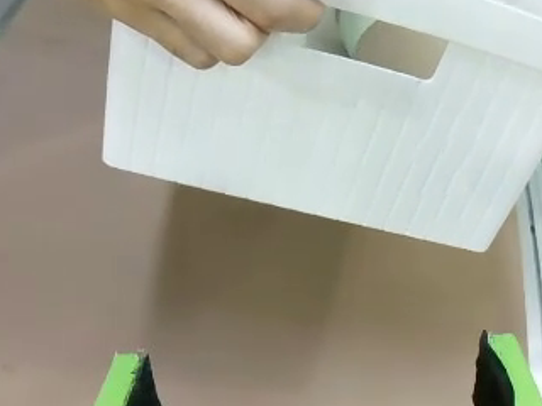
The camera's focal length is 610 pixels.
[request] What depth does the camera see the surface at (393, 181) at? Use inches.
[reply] 12.8 in, roughly.
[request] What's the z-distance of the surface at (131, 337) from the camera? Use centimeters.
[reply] 47.2 cm.
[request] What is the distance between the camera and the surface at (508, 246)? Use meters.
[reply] Close to 0.522 m.
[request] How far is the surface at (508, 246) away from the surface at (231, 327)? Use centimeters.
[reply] About 25.5 cm, straight-line.
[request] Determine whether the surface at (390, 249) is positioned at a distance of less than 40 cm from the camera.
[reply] No.
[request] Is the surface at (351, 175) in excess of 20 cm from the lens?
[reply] Yes.
